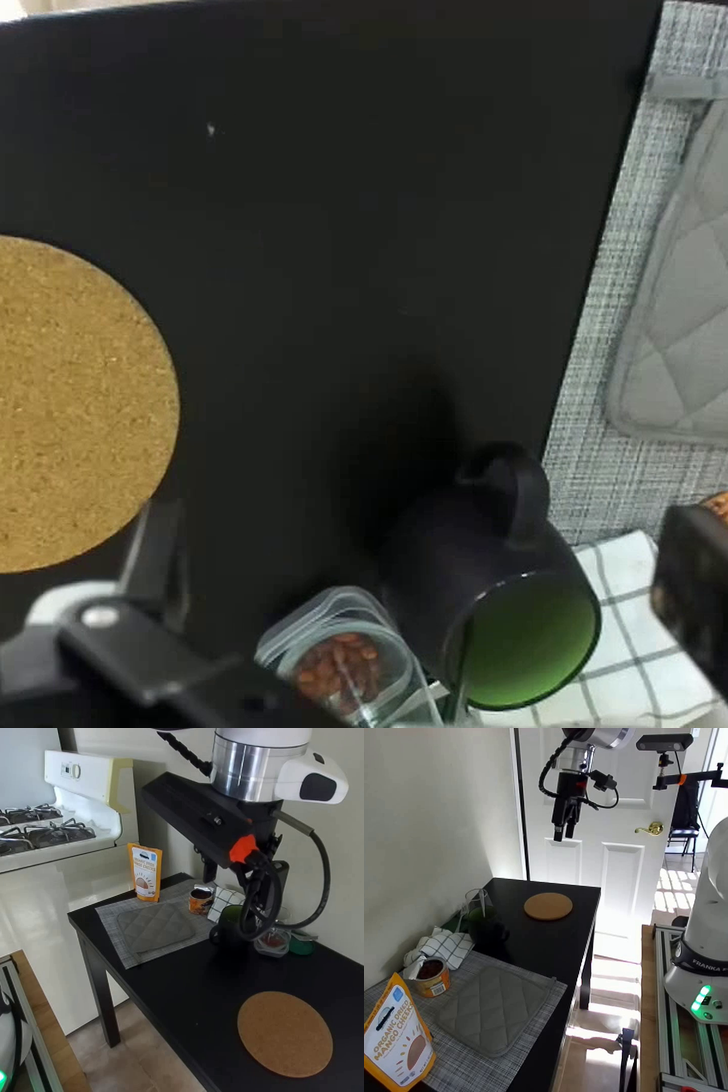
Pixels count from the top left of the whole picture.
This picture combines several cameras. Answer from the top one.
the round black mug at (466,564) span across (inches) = 4
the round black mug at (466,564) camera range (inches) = 18
